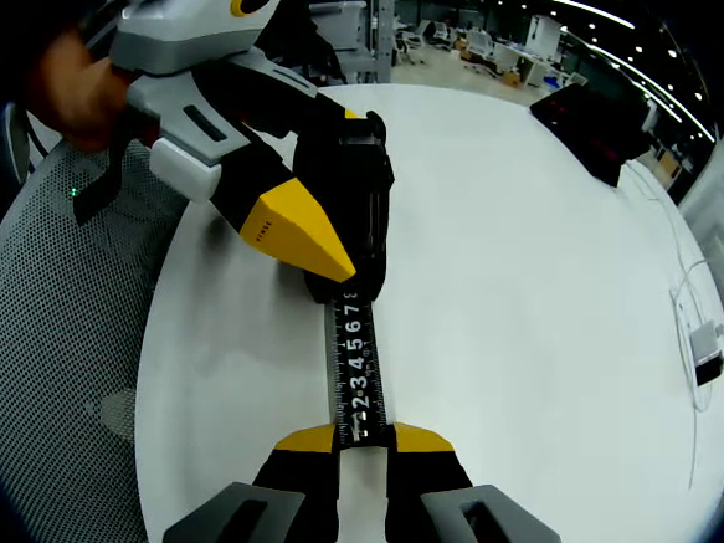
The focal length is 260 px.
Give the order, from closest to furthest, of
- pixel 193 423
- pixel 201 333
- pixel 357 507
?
pixel 357 507
pixel 193 423
pixel 201 333

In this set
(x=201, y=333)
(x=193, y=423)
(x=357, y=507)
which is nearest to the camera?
(x=357, y=507)

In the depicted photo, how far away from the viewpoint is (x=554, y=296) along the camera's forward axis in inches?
5.83

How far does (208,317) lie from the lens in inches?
5.78

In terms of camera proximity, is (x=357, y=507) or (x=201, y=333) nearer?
(x=357, y=507)

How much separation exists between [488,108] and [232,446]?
480 mm

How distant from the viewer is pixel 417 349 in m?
0.135

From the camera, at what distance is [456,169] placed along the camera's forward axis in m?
0.211

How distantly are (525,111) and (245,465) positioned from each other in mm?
569

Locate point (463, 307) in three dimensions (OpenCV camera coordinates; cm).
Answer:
(6.0, 2.1, 14.7)

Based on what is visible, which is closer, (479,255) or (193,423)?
(193,423)

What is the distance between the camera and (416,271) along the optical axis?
0.160 meters

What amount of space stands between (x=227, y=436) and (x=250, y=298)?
0.085 metres

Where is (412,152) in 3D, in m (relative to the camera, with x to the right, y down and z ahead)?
(0.047, -0.112, 0.226)

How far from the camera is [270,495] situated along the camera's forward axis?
46 millimetres

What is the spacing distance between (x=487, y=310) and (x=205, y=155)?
0.161 meters

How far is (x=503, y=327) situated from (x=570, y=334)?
57 mm

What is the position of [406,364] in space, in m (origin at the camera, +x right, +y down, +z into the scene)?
(0.024, 0.049, 0.131)

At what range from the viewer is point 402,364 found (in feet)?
0.431

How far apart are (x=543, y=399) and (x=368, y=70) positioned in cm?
122.1

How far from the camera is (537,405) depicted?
113mm

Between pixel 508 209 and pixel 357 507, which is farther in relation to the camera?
pixel 508 209

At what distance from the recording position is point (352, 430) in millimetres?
99
